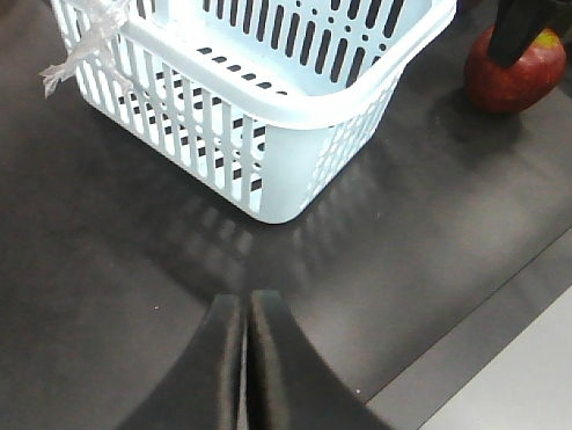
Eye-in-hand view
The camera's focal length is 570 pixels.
Compute the depth of the point at <353, 126> in camera coordinates. Answer in inches. 15 inches
Compute the depth of the point at <198, 233> in camera coordinates. Answer in inches. 17 inches
Compute the depth of the point at <372, 12> in camera coordinates. Answer in inches. 17 inches
Compute the depth of the point at <127, 354> in camera coordinates. Answer in inches. 14 inches
Compute the depth of the point at <242, 147> in camera coordinates. Answer in inches. 14 inches
Compute the depth of the point at <48, 170> in camera coordinates. Answer in inches. 17 inches
How far away does the point at <545, 34> sit from the point where this was shot in inches? 19 inches
